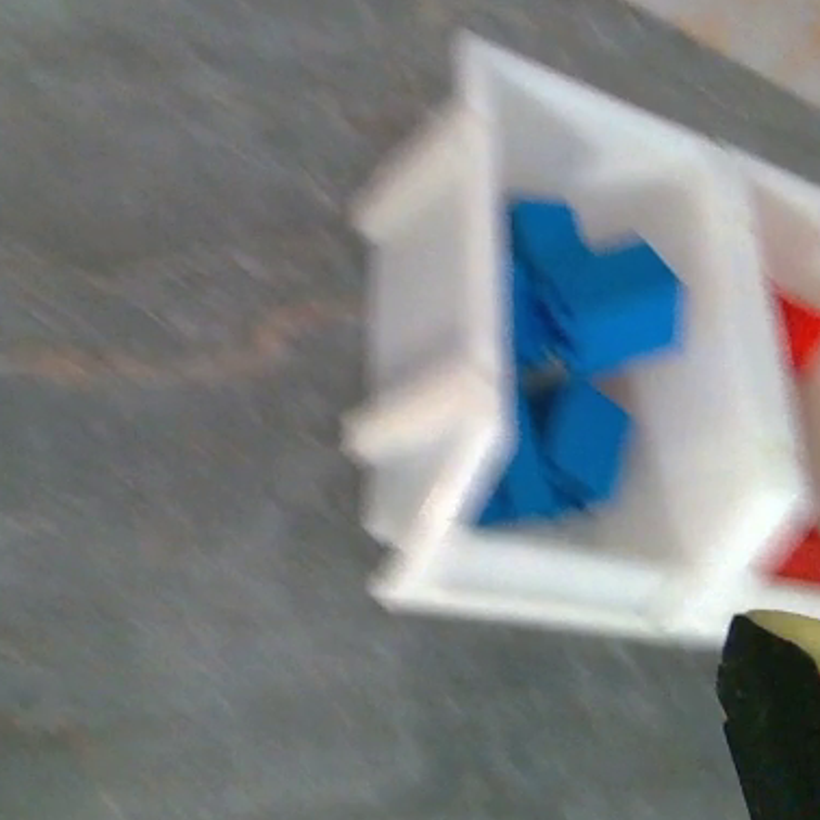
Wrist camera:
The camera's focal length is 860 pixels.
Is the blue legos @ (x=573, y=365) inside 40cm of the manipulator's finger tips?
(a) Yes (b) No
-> (a)
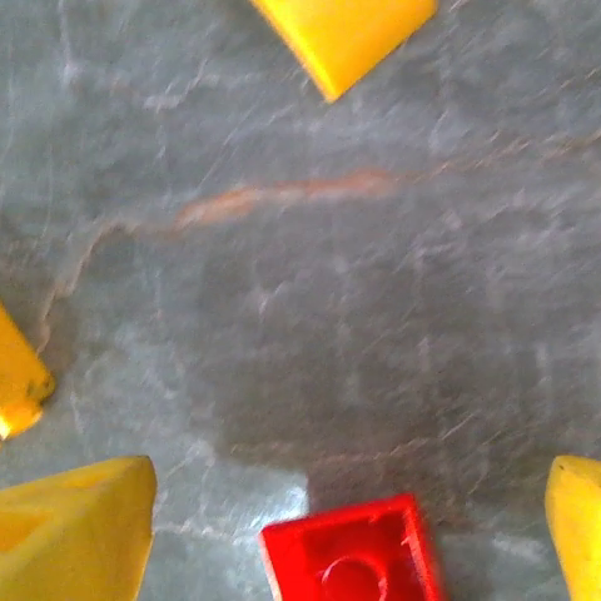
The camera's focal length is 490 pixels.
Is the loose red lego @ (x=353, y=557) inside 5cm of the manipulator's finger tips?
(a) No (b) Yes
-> (b)
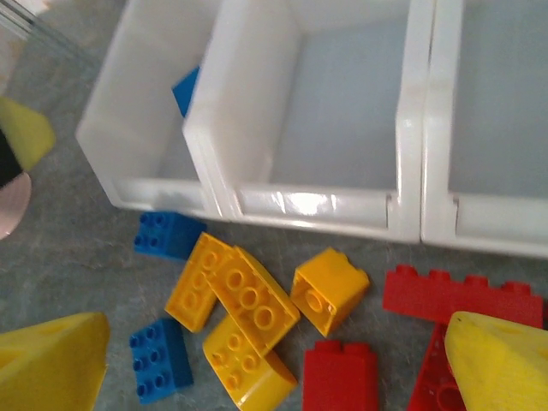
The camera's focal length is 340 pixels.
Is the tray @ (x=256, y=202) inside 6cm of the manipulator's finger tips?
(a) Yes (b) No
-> (b)
